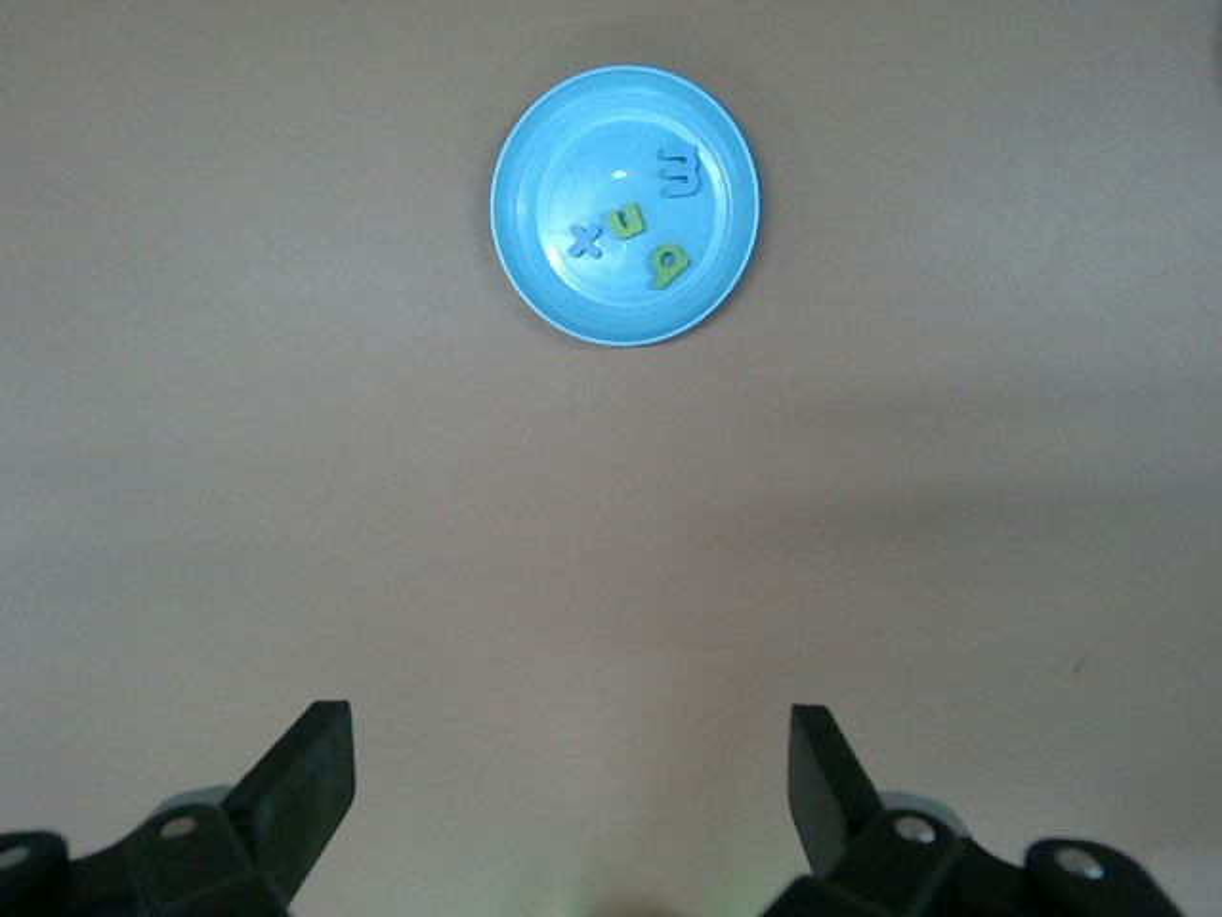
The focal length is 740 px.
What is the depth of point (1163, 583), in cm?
59.7
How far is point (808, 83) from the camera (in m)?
0.545
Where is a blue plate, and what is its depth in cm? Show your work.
Pixel: (554, 287)
Edge pixels: (625, 65), (625, 344)
Size in the image = 344 - 65 = 279 px
Actual size: about 19.9 cm
Depth = focal length * actual size / size in the image = 740 * 19.9 / 279 = 52.8 cm
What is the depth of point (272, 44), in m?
0.563
